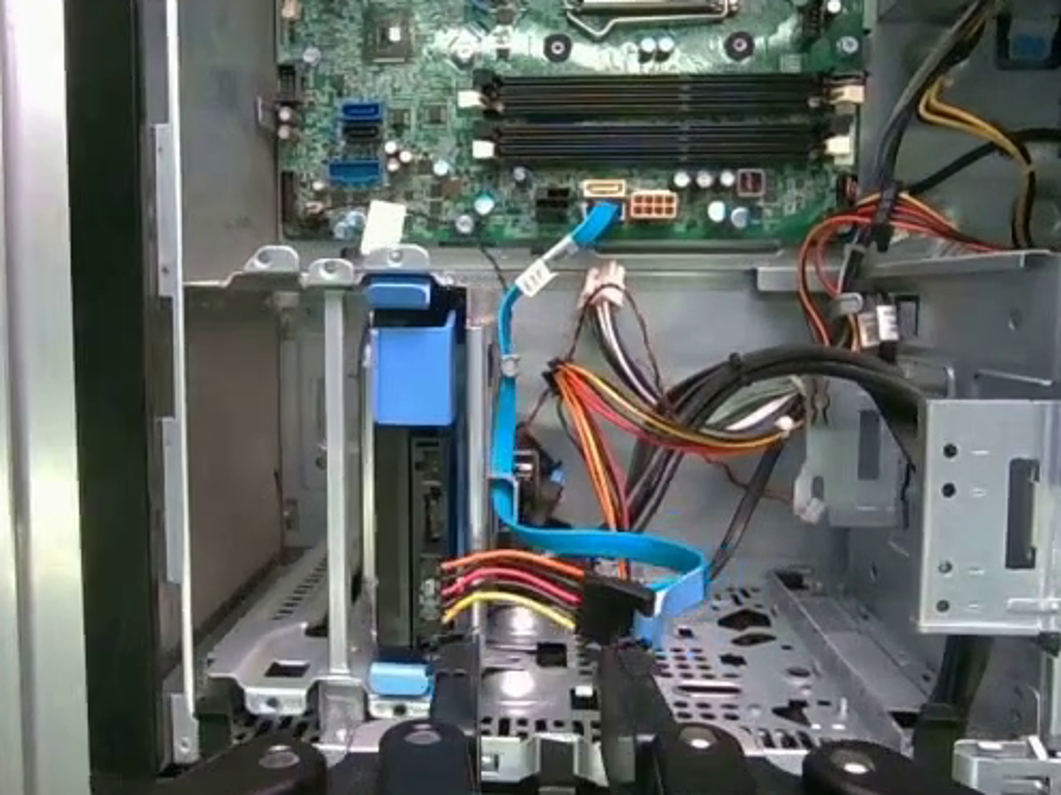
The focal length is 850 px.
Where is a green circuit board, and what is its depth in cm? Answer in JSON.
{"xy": [392, 24], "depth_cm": 36.0}
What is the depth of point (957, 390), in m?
0.267
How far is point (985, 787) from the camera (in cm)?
21.5
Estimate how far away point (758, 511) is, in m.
0.376
